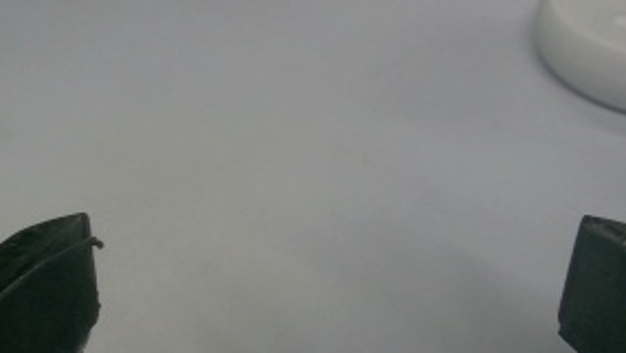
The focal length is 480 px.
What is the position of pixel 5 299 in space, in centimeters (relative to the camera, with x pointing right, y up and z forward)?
(-4.0, -1.6, 5.8)

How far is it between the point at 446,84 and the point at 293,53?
9.3 cm

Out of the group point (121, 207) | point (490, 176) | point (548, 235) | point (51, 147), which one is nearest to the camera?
point (548, 235)

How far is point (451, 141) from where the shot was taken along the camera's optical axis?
0.714ft

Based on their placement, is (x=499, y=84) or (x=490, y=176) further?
(x=499, y=84)

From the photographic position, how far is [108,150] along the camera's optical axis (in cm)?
25.3

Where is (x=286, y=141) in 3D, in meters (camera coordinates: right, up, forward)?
(-0.013, 0.017, 0.235)

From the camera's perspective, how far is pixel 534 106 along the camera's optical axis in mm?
225

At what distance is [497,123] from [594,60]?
0.143 ft

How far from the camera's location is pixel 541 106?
0.224 metres

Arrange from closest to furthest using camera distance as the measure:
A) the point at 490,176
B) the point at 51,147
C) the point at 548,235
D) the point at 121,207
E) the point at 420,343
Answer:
1. the point at 420,343
2. the point at 548,235
3. the point at 490,176
4. the point at 121,207
5. the point at 51,147

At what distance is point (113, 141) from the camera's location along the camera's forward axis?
0.257 m

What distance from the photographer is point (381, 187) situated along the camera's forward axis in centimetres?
20.5

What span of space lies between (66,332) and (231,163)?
0.161 meters

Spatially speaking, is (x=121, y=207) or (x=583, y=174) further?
(x=121, y=207)

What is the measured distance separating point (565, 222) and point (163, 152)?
18.3 cm

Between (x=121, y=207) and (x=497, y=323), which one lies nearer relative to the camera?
(x=497, y=323)

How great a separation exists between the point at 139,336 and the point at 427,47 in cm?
20.7

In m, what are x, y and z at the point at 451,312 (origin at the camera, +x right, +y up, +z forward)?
(0.046, -0.046, 0.162)

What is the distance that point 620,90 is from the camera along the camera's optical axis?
8.10 inches

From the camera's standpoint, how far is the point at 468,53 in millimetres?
260

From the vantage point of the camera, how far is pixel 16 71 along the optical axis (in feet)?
1.087

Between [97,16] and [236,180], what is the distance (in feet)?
0.773
